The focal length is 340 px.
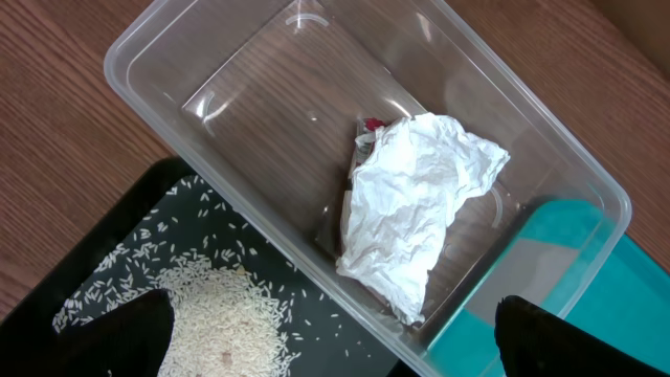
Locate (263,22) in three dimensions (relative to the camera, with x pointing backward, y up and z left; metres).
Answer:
(-0.296, 0.146, 0.064)

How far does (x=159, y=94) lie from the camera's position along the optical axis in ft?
0.788

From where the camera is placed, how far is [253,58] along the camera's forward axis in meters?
0.299

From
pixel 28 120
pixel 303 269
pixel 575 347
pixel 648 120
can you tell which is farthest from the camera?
pixel 648 120

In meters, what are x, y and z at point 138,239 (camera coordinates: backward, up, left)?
(-0.277, -0.041, 0.162)

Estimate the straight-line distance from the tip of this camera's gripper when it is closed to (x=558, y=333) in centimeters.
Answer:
5.4

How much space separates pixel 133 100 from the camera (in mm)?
193

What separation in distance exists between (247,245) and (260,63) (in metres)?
0.160

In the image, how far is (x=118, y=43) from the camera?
189 millimetres

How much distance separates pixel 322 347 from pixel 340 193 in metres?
0.135

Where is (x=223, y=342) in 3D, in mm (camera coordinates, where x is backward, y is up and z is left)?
(-277, -126, 92)

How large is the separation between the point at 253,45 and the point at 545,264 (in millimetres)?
298

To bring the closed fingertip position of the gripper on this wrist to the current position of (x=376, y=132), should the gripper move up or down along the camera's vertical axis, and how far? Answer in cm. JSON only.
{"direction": "up", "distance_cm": 7.7}

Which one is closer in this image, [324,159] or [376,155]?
[376,155]

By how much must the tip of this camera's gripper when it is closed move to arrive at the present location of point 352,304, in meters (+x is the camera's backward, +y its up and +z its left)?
(-0.111, -0.036, -0.011)

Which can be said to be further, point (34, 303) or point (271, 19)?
point (271, 19)

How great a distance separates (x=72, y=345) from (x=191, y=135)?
0.220 m

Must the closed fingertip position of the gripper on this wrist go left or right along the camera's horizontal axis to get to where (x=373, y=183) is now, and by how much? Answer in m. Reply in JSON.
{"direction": "right", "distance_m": 0.029}

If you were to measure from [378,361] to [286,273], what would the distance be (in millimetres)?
114

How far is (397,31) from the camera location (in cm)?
26.9

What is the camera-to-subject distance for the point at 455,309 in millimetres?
304

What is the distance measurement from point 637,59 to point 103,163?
531 millimetres

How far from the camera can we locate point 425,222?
0.253 metres

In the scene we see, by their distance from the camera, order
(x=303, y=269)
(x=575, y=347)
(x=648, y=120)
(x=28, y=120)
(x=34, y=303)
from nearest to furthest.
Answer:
(x=575, y=347), (x=303, y=269), (x=34, y=303), (x=28, y=120), (x=648, y=120)

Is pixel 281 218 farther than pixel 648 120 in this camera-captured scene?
No

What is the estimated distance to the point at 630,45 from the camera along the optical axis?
0.357 meters

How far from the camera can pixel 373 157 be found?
25.5 centimetres
